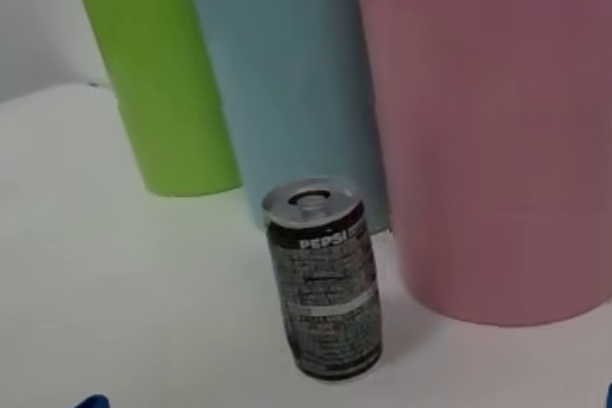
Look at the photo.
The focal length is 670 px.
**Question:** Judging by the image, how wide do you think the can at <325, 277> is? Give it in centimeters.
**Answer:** 5.2 cm.

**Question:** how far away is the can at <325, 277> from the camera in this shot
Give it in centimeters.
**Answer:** 33.9 cm.

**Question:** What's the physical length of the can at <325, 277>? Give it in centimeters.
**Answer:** 11.1 cm.

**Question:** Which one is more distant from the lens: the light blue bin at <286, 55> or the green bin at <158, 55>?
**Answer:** The green bin.

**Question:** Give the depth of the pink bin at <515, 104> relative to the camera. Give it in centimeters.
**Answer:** 32.8 cm.

